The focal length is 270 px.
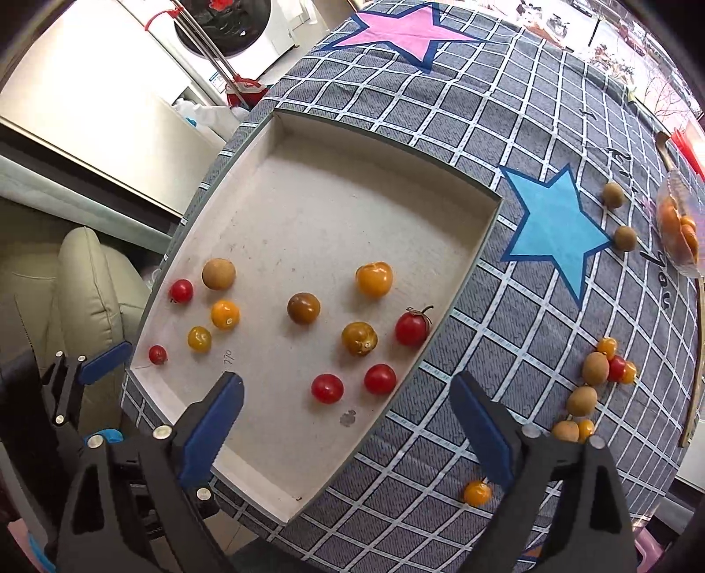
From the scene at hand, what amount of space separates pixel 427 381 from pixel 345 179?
0.564 feet

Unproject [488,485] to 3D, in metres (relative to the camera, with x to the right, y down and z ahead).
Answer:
(0.116, 0.151, 0.161)

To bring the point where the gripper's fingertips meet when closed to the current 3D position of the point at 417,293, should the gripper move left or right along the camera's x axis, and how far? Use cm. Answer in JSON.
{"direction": "right", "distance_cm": 5.0}

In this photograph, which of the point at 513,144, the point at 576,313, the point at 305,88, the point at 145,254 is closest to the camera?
the point at 576,313

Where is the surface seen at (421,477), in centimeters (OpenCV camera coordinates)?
(5.9, 13.8, 17.3)

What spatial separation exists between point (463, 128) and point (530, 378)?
0.225m

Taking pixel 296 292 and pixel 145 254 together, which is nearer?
pixel 296 292

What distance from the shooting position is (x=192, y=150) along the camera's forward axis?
678 millimetres

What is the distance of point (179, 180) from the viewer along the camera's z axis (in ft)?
2.309

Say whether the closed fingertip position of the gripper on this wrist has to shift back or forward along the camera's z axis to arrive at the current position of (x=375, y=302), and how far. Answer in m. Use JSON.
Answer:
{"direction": "forward", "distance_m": 0.065}

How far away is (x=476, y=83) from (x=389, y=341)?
0.951 feet

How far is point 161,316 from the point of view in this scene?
0.219 m

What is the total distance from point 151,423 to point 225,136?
1.038 metres

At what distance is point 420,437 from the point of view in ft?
0.585

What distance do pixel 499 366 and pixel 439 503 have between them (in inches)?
4.88

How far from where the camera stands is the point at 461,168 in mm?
194

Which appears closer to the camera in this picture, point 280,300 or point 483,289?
point 483,289

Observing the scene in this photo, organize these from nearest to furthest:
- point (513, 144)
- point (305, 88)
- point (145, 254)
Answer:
point (513, 144)
point (305, 88)
point (145, 254)

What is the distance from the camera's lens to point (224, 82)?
80.5cm

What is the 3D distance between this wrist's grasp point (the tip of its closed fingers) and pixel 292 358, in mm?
83

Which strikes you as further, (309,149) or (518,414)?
(309,149)

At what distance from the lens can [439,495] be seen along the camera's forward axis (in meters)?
0.168

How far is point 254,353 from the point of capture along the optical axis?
0.207 meters

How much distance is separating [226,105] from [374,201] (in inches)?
45.80

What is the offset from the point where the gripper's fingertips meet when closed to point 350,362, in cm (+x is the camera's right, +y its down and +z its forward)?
(0.2, 0.8, 6.3)

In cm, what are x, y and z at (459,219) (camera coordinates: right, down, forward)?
(8.7, -6.2, 18.9)

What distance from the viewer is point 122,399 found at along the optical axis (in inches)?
9.35
